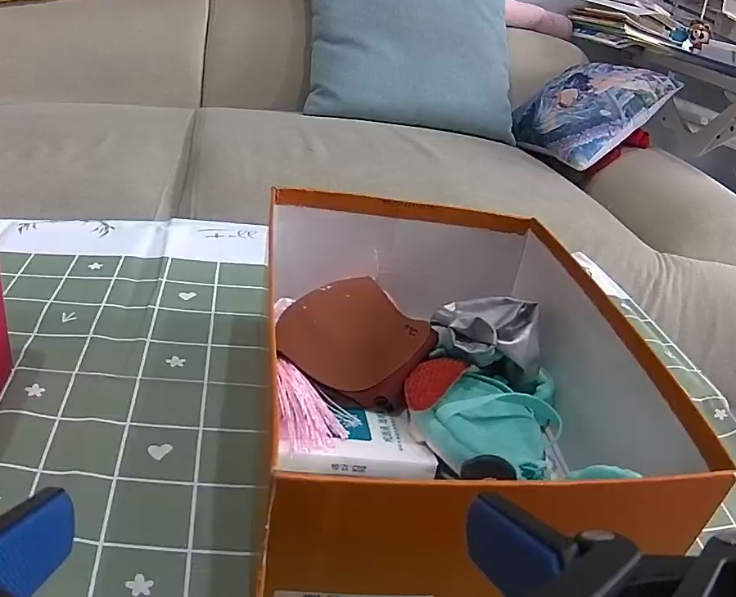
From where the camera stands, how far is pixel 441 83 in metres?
1.166

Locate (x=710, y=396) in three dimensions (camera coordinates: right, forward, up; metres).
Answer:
(0.322, 0.504, -0.082)

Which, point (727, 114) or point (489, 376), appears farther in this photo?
point (727, 114)

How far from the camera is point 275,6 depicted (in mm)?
1215

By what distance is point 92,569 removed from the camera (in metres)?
0.256

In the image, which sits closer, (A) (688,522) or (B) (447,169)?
(A) (688,522)

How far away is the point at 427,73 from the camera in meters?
1.160

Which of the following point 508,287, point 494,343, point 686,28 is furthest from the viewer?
point 686,28

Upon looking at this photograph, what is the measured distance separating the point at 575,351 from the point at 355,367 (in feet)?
0.479

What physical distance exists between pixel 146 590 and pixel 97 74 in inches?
46.25

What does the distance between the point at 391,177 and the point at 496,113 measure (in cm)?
46.6

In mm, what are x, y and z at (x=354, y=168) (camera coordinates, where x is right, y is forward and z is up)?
(-16, 865, 185)

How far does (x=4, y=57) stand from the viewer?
1088 mm

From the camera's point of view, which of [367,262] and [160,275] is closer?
[367,262]

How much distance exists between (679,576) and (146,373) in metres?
0.380

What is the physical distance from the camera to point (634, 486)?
21.9cm

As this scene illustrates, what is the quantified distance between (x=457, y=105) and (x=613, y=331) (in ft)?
3.006

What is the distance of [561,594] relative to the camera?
7.3 centimetres

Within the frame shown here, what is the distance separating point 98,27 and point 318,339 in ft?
3.599

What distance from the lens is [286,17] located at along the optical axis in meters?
1.213

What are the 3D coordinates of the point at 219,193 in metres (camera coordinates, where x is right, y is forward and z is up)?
(-0.181, 0.743, 0.133)

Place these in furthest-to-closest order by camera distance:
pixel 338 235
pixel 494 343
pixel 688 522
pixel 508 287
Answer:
pixel 508 287 > pixel 338 235 > pixel 494 343 > pixel 688 522

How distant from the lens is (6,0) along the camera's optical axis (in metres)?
1.078
